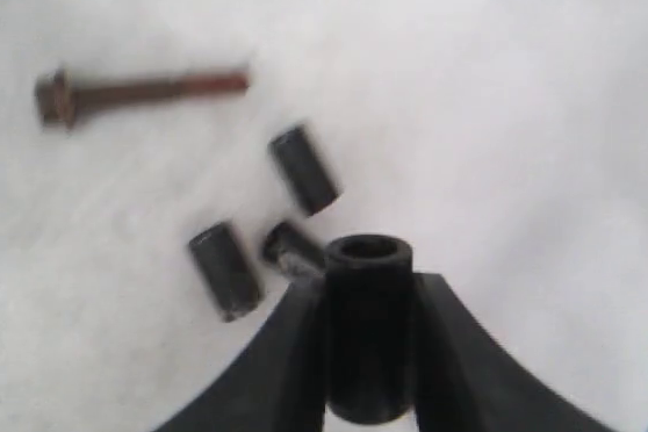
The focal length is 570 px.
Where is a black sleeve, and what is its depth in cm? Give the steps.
Position in the image: (369, 350)
Endpoints: (370, 235), (370, 424)
Apparent size = 424 - 235 = 189 px
Physical size: about 3.4 cm
Depth = focal length * physical size / apparent size = 570 * 3.4 / 189 = 10.3 cm
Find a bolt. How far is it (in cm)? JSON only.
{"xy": [139, 92], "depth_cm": 17.0}
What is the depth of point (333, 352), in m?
0.10
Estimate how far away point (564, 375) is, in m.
0.26
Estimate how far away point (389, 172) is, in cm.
20.9
